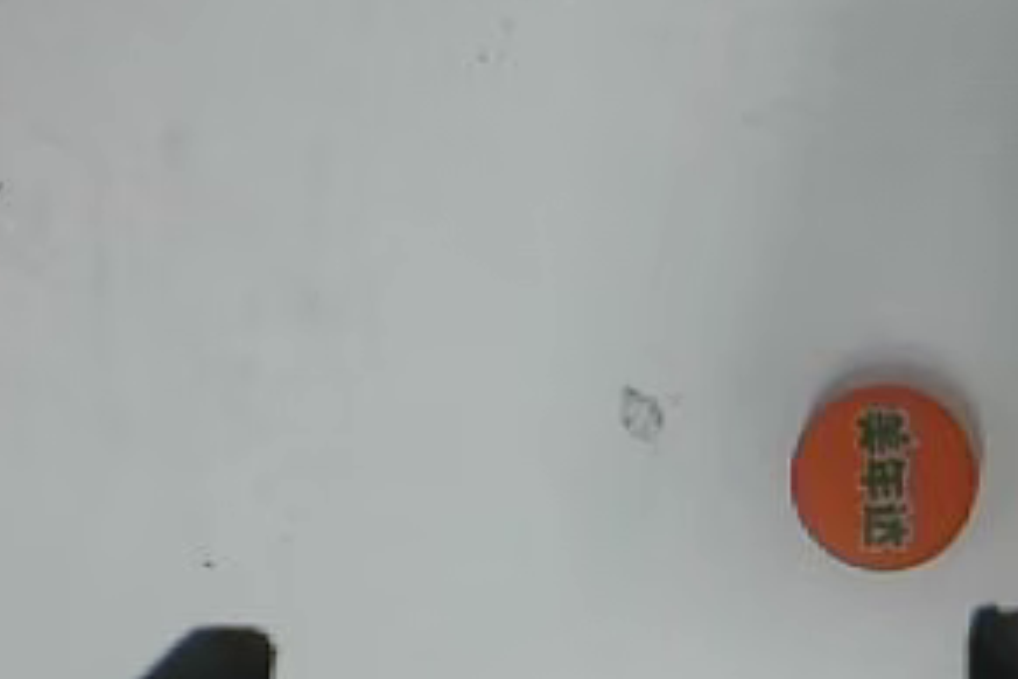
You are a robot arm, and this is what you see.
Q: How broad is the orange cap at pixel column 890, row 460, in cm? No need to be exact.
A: Looks like 3 cm.
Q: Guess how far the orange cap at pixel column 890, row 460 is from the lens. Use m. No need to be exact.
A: The orange cap at pixel column 890, row 460 sits about 0.26 m away.
